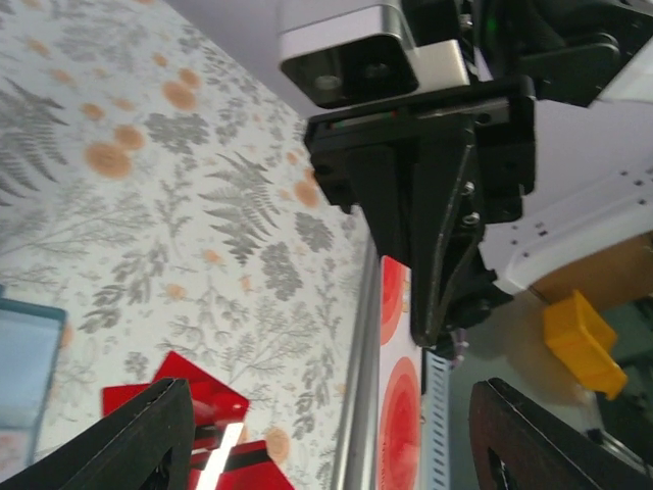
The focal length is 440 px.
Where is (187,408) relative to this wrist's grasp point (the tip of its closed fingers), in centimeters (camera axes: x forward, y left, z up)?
(0.3, 3.3, -0.2)

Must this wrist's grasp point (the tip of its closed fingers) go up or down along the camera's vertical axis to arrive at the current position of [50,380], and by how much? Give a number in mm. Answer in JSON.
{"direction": "down", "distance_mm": 56}

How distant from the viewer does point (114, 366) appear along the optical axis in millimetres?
328

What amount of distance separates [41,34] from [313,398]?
1.471ft

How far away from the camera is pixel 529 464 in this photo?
71 millimetres

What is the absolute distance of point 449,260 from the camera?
0.639 feet

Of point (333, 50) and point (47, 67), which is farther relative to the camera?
point (47, 67)

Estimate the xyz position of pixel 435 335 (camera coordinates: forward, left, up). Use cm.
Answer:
(16.7, -4.1, -3.4)

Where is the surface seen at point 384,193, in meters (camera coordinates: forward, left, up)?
(0.176, -0.023, 0.020)

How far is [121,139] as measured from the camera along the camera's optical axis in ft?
1.422

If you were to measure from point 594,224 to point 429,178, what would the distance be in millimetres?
319

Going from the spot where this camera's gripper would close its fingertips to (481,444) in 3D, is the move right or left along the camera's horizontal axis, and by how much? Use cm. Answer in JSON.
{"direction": "right", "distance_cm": 3.1}

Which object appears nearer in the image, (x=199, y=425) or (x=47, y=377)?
(x=47, y=377)

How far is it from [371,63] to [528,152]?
0.085m

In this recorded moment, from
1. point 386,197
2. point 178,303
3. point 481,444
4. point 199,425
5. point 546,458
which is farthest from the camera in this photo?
point 178,303

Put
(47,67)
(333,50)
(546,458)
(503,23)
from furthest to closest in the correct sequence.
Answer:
(47,67), (503,23), (333,50), (546,458)

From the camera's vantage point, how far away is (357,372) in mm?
492

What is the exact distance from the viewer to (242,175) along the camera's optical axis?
522mm

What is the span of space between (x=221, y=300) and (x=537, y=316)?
69.7 centimetres

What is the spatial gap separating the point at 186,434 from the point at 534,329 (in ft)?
2.834

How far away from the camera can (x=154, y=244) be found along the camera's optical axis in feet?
1.314

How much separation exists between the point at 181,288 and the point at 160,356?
0.066 m

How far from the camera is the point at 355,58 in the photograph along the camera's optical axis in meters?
0.144

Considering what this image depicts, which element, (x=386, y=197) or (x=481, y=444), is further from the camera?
(x=386, y=197)

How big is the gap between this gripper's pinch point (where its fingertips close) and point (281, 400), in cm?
33.5

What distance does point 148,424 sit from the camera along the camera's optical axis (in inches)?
3.01

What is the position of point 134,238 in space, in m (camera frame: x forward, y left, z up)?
(0.390, 0.171, 0.006)
